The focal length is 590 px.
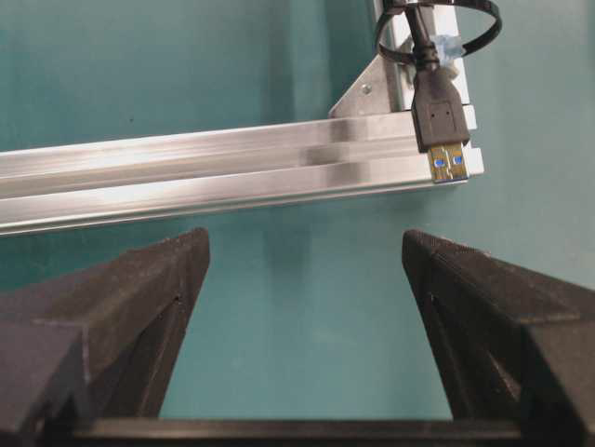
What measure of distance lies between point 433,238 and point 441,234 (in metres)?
0.126

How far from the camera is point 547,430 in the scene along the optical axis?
0.084 metres

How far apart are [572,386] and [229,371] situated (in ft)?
0.608

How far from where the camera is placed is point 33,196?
230 mm

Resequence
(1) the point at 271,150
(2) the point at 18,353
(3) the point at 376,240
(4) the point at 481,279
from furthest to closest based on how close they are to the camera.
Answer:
(3) the point at 376,240 > (1) the point at 271,150 > (4) the point at 481,279 > (2) the point at 18,353

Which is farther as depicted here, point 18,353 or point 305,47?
point 305,47

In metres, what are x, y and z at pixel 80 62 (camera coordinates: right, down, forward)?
(-0.094, -0.071, 0.267)

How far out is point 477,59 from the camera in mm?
283

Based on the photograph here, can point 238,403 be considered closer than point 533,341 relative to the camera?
No

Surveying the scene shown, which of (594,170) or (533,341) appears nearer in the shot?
(533,341)

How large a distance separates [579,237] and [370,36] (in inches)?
5.33

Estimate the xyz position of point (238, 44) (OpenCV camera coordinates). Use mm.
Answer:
(-23, -81, 274)

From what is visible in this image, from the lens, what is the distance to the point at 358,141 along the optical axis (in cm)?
24.5

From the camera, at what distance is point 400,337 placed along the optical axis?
261 mm

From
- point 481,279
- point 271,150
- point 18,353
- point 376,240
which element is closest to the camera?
point 18,353

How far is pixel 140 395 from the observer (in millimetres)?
109

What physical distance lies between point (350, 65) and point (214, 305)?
127mm

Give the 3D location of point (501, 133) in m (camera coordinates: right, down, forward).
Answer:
(0.101, -0.041, 0.279)

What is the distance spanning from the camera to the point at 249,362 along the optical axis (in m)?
0.255

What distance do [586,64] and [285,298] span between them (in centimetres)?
18.5

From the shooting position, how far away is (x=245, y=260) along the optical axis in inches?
10.27

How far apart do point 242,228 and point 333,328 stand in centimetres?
5.9

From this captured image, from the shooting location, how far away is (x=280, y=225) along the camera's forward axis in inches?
10.39
